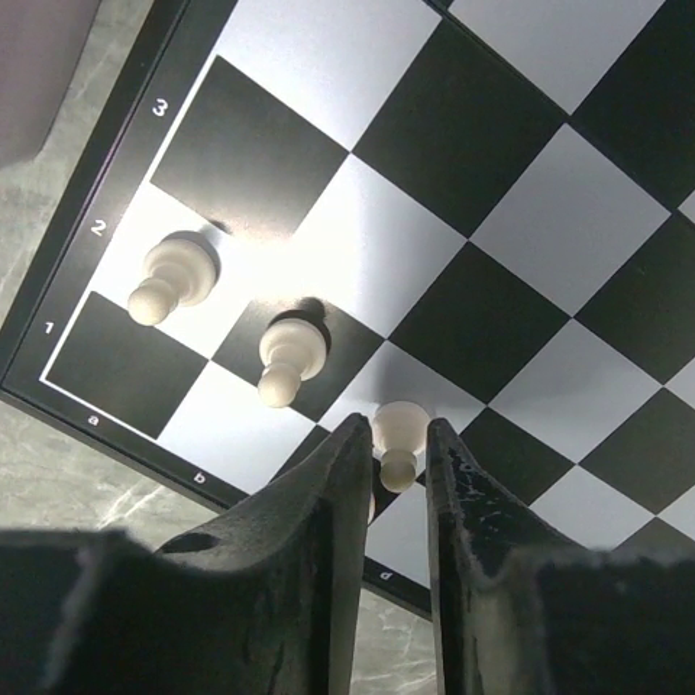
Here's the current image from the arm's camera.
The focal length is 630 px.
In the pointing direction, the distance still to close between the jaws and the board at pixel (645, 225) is 2.8 cm.
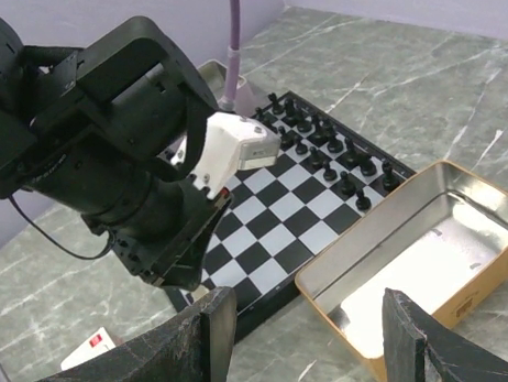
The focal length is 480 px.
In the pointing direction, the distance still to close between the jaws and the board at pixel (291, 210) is 28.0 cm.
